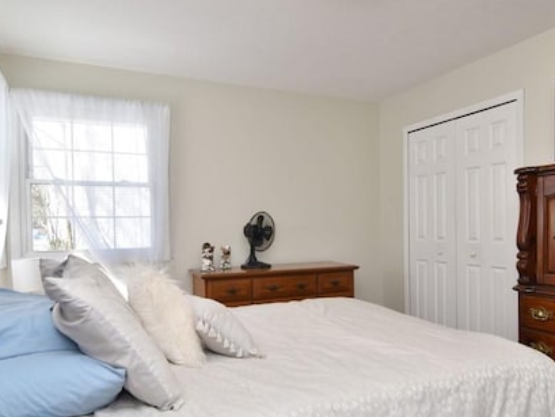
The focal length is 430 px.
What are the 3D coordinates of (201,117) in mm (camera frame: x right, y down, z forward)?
(-684, -819, 3979)

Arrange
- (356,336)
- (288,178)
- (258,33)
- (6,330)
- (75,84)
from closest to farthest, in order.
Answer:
(6,330), (356,336), (258,33), (75,84), (288,178)

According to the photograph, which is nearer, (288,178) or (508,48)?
(508,48)

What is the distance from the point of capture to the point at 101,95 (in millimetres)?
3626

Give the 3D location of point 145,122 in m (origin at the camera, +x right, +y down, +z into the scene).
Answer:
(-1.10, -0.71, 3.70)

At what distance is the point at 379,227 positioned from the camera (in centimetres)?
466

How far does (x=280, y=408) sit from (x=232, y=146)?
10.4 feet

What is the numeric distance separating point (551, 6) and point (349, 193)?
7.86 ft

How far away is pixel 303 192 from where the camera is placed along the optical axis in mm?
4345

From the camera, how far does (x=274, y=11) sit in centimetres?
269

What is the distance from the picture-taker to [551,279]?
2.45 meters

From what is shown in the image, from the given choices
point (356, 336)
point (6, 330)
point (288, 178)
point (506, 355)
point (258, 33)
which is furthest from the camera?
point (288, 178)

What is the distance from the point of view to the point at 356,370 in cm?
145

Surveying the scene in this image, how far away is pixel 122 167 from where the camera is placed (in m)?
3.65

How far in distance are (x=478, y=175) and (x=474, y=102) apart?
1.99 ft

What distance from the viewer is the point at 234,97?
4104 mm

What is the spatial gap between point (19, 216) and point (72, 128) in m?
0.79

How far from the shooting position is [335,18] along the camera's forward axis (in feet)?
9.09

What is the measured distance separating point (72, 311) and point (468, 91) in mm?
3451

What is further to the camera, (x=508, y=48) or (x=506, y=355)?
(x=508, y=48)

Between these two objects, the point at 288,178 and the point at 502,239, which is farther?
the point at 288,178

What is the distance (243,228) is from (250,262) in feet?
1.15

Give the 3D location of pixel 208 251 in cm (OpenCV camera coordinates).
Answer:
(-61, 39, 378)
